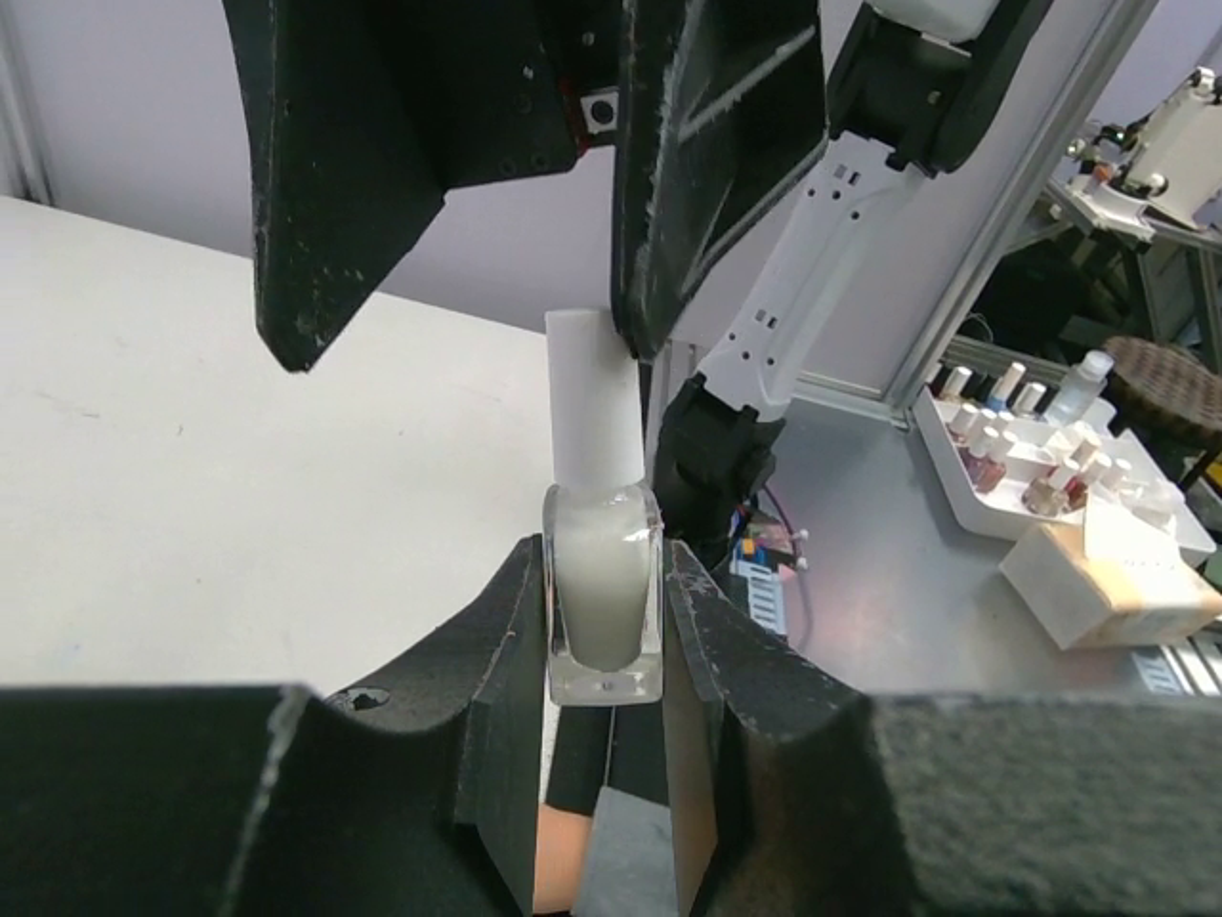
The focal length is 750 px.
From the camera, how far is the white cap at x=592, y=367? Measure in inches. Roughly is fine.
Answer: I'd estimate 5 inches.
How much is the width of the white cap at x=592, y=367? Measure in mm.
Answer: Around 15 millimetres across.
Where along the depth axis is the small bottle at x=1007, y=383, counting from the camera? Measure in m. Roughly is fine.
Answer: 0.85 metres.
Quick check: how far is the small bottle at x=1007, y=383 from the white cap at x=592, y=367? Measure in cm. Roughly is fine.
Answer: Close to 86 centimetres.
